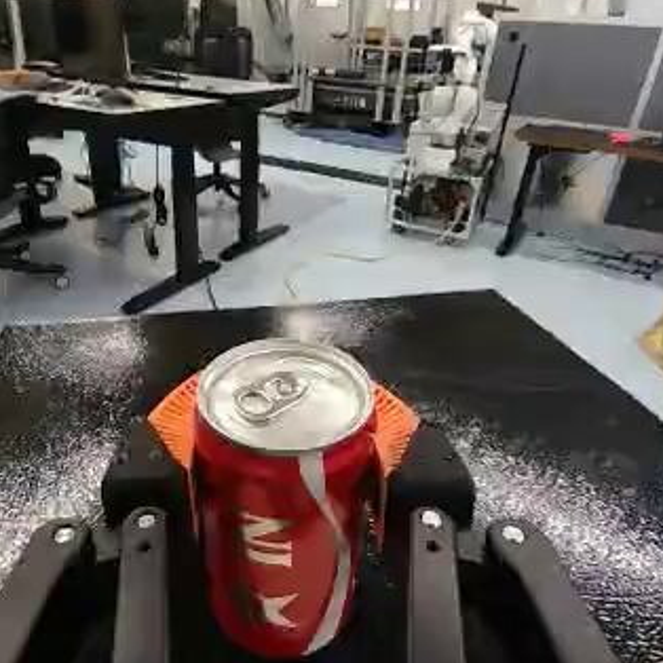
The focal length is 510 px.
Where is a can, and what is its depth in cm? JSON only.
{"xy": [281, 406], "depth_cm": 15.2}
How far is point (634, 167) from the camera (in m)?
2.784
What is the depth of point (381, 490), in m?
0.147
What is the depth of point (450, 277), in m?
2.530
